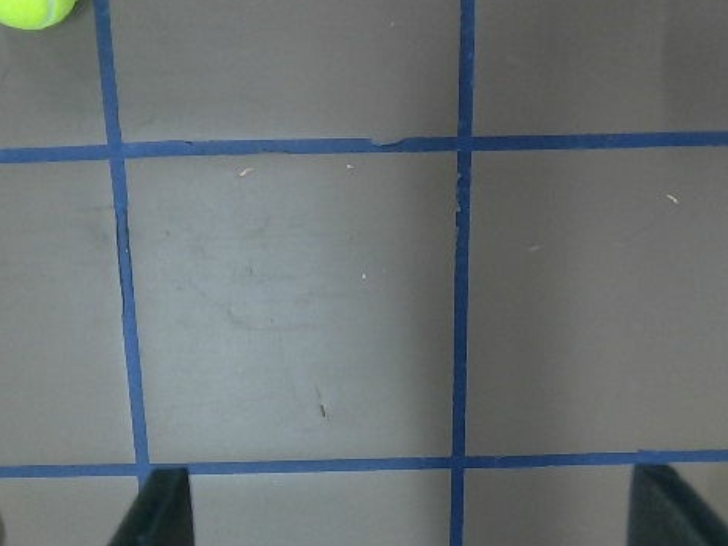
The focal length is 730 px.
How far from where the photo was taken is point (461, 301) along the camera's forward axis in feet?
1.709

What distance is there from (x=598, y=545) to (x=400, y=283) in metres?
0.263

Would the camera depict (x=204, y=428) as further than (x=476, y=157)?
Yes

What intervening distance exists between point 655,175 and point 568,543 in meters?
0.288

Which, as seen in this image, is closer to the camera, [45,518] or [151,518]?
[151,518]

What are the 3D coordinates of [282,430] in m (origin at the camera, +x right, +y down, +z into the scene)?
(-0.061, 0.117, 0.538)

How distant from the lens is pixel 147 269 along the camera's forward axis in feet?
1.676

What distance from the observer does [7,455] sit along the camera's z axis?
53.7 cm

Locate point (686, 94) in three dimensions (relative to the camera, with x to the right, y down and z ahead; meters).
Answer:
(0.217, -0.120, 0.496)

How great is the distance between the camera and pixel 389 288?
51.8 centimetres

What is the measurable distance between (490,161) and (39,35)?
0.310m

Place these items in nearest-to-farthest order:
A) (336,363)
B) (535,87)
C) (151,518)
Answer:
(151,518), (535,87), (336,363)

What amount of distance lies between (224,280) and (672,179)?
320 millimetres

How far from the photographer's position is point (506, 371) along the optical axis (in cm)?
53.3

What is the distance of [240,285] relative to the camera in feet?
1.689

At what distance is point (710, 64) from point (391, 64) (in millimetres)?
213

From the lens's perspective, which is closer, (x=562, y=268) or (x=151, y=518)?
(x=151, y=518)

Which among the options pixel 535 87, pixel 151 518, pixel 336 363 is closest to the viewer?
pixel 151 518

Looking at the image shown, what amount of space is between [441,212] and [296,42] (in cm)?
14.9

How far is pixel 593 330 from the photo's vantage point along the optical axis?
52.8 cm

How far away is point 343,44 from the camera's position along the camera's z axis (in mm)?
484

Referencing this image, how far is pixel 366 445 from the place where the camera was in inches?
21.34

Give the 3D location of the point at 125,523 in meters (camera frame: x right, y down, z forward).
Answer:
(-0.040, 0.042, 0.119)
